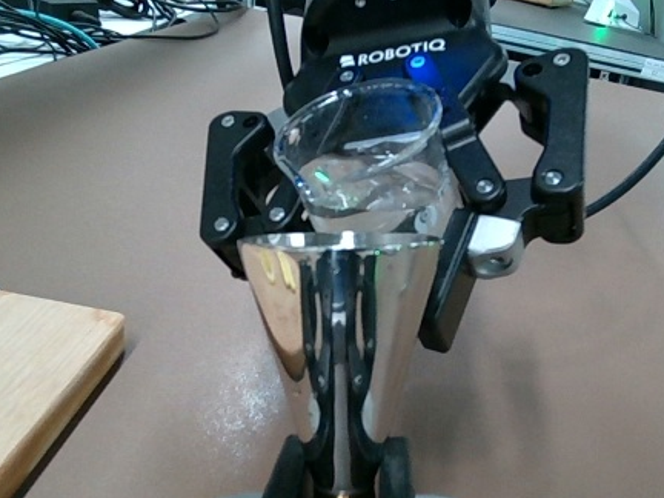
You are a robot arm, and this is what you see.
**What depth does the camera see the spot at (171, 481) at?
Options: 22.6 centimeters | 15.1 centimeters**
22.6 centimeters

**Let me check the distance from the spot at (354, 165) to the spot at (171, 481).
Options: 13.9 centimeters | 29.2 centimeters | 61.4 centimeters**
13.9 centimeters

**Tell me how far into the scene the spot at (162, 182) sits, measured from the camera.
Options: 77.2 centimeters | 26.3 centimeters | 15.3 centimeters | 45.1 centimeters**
45.1 centimeters

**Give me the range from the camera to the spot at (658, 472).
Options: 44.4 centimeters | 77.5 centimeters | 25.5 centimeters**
25.5 centimeters

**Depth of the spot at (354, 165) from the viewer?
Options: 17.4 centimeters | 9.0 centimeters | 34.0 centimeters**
17.4 centimeters

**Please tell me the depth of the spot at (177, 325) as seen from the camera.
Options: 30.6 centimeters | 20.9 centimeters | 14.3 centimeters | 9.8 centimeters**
30.6 centimeters

